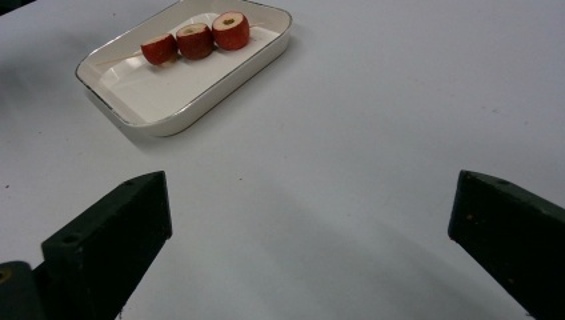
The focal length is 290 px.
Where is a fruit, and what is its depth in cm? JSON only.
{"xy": [195, 40], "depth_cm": 23.3}
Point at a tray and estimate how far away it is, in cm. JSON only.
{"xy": [201, 100], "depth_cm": 18.6}
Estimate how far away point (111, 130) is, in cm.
21.3
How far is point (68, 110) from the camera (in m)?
0.243
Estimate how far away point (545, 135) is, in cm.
13.9
